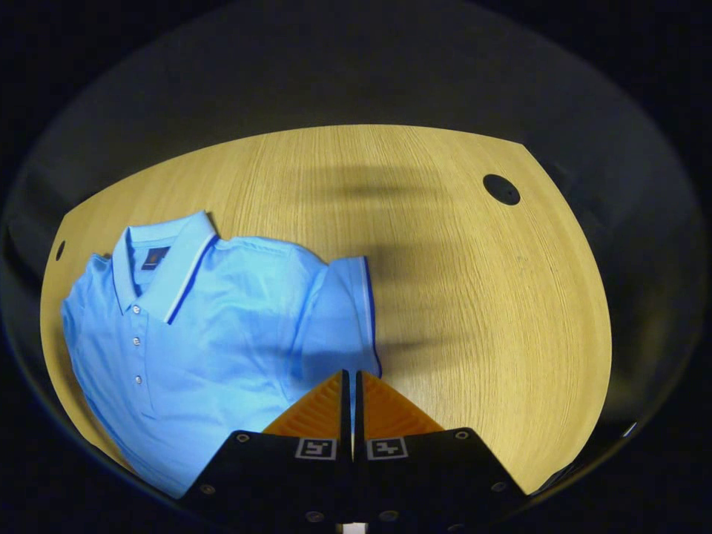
Between the spot at column 328, row 265 and the spot at column 367, row 100, the one that comes first in depth is the spot at column 328, row 265.
Looking through the camera, the spot at column 320, row 167 is about 0.243 m away.
From the lens, the spot at column 461, row 323 is about 0.171 m away.
Of the spot at column 199, row 156 and the spot at column 301, row 328, the more distant from the viewpoint is the spot at column 199, row 156.
The spot at column 257, row 278 sits 0.186 m from the camera.
